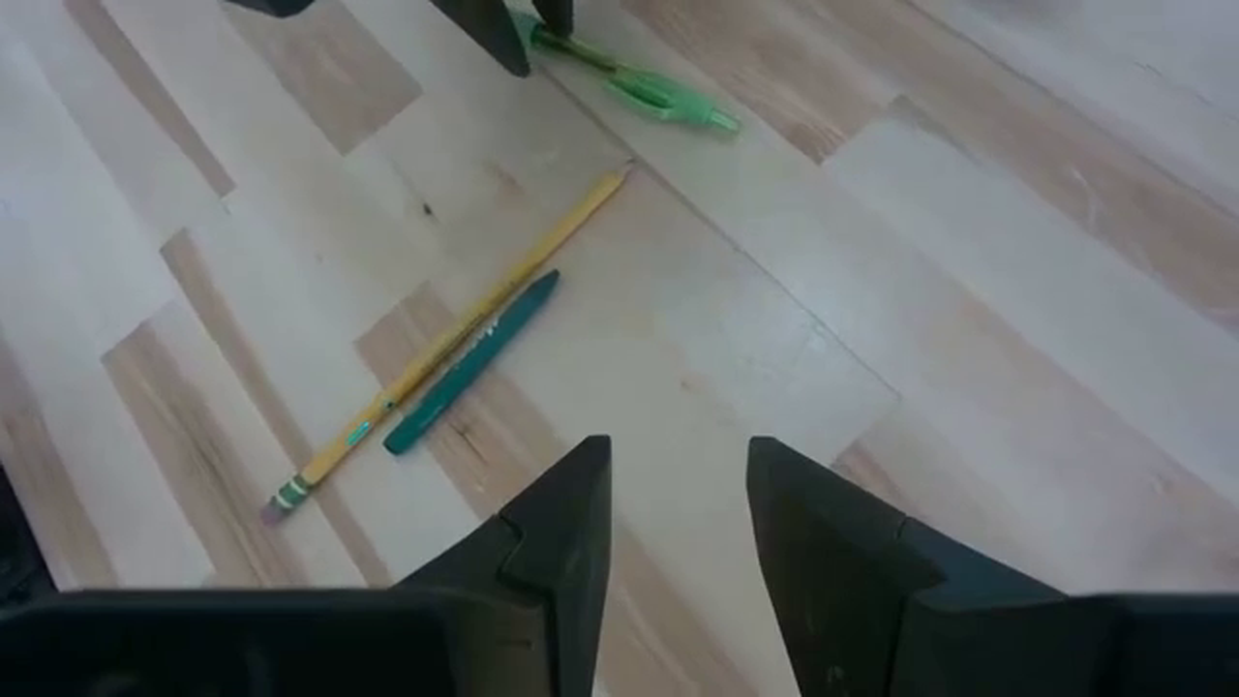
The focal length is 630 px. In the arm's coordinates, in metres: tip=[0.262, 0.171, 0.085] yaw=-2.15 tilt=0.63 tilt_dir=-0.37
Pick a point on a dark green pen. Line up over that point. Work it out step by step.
Dark green pen: at (500, 332)
Going straight down, the gripper lands at: (700, 489)
Gap right in the image ≈ -0.072 m
Gap up in the image ≈ 0.057 m
Image right, in the arm's axes = (cos(yaw), sin(yaw)) = (cos(-2.15), sin(-2.15)) = (-0.547, -0.837)
Image up, in the arm's axes = (-sin(yaw), cos(yaw)) = (0.837, -0.547)
Move = gap right × image right + gap up × image up = -0.072 × (-0.547, -0.837) + 0.057 × (0.837, -0.547) = (0.087, 0.029) m
New position = tip + move = (0.262, 0.171) + (0.087, 0.029) = (0.349, 0.200) m
Length of the move = √(0.087² + 0.029²) = 0.092 m
Already lined up (within 0.02 m)? 0.092 ≥ 0.02, so no
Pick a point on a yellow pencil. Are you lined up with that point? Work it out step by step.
Yellow pencil: at (291, 496)
Going straight down, the gripper lands at: (700, 489)
Gap right in the image ≈ -0.149 m
Gap up in the image ≈ -0.002 m
Image right, in the arm's axes = (cos(yaw), sin(yaw)) = (cos(-2.15), sin(-2.15)) = (-0.547, -0.837)
Image up, in the arm's axes = (-sin(yaw), cos(yaw)) = (0.837, -0.547)
Move = gap right × image right + gap up × image up = -0.149 × (-0.547, -0.837) + (-0.002) × (0.837, -0.547) = (0.080, 0.126) m
New position = tip + move = (0.262, 0.171) + (0.080, 0.126) = (0.342, 0.297) m
Length of the move = √(0.080² + 0.126²) = 0.149 m
Lined up (within 0.02 m)? 0.149 ≥ 0.02, so no
